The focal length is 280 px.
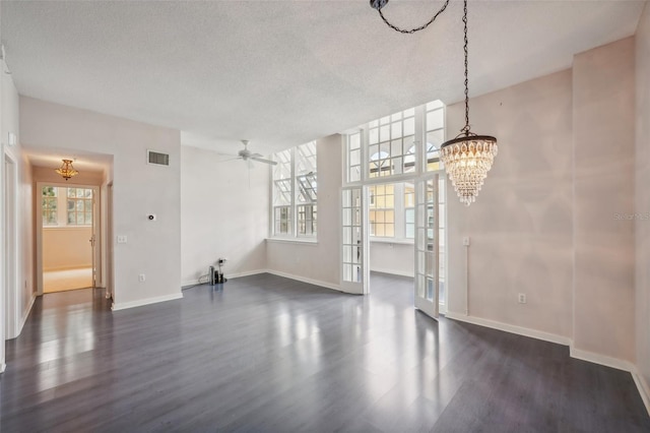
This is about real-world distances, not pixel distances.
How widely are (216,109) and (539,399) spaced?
16.4ft

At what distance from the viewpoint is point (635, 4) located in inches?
88.0

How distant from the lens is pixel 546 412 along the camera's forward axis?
6.90 ft

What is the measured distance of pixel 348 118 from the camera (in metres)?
4.55

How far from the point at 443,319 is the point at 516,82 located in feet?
10.7

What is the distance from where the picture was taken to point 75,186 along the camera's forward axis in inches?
225

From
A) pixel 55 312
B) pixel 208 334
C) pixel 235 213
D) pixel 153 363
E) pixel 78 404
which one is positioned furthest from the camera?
pixel 235 213

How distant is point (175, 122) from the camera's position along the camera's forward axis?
4.77 m

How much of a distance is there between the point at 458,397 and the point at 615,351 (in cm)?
185

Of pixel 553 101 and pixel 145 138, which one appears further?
pixel 145 138

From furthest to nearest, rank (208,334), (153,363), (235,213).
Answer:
(235,213) > (208,334) > (153,363)

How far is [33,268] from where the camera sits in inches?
199

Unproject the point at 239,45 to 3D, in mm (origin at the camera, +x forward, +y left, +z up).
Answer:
(2676, 829, 1652)

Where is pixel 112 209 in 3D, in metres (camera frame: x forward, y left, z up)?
(4.75, 3.64, 0.11)

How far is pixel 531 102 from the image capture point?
3375 millimetres

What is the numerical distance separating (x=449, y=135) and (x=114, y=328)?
5389 millimetres

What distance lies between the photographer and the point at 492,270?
12.1 feet

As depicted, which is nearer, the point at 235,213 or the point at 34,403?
the point at 34,403

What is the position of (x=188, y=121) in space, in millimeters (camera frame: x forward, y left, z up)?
(4723, 2328, 1618)

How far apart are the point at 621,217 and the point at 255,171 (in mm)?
6960

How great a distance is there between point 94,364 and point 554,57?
5.73 m

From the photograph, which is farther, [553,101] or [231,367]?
[553,101]

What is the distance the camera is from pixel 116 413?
2100 millimetres
